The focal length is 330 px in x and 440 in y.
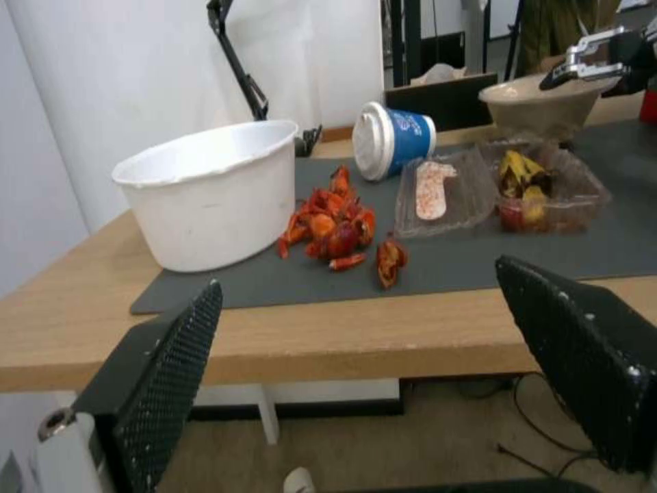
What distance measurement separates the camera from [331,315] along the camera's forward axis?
0.930ft

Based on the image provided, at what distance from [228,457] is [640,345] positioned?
4.205 feet

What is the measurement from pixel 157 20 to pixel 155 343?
910 millimetres

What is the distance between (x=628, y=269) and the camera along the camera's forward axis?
0.277m

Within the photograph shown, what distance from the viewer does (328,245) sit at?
337 millimetres

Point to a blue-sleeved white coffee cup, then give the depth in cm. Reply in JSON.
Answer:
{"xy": [393, 139], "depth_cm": 48.3}

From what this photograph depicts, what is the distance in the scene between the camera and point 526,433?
1.121 meters

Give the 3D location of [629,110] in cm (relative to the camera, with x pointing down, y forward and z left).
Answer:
(-19.6, 61.8, -55.9)

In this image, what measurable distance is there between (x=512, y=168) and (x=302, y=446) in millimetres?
1009

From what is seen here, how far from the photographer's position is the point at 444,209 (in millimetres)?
379

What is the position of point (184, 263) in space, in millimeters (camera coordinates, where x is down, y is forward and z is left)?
(11, 369, 158)

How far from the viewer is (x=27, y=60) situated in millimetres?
839

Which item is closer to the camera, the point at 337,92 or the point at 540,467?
the point at 337,92

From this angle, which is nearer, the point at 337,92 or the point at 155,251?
the point at 155,251

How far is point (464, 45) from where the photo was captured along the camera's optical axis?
2.081 meters

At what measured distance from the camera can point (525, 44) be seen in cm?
149.0

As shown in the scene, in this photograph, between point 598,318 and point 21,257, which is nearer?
point 598,318

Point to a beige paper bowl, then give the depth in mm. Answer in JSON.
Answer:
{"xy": [537, 105], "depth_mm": 474}

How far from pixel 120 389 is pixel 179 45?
2.937ft
